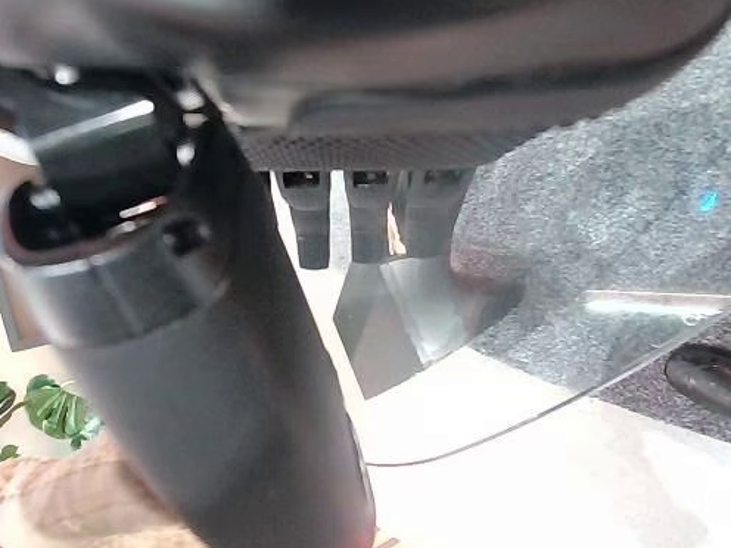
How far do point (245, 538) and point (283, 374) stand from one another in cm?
3.7

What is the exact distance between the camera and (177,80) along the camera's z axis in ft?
0.169

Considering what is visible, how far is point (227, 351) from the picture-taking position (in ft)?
0.199

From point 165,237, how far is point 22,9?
2.6cm

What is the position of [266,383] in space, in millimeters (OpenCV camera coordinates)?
(-16, 17, 67)

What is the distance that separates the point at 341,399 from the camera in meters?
0.091

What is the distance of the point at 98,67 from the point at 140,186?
0.014 m

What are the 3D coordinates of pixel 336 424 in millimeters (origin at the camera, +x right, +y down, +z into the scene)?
(-6, 30, 86)

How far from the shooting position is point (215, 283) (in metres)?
0.057

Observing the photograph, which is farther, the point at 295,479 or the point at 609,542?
the point at 609,542

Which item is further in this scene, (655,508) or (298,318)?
(655,508)

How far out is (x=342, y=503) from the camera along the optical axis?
0.297ft

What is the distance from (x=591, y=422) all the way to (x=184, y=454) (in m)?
0.772

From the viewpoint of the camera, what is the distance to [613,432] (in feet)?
2.265

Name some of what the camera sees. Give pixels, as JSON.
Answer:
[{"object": "cloth", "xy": [80, 542]}]

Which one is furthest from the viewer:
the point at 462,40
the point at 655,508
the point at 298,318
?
the point at 655,508

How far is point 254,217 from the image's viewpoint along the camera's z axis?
0.064 meters

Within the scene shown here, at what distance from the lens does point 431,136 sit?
0.232ft
